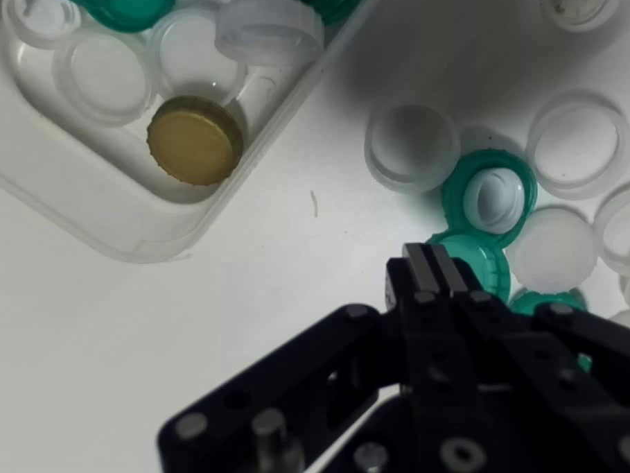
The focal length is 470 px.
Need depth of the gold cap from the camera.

19.7 cm.

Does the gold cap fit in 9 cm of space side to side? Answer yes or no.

Yes.

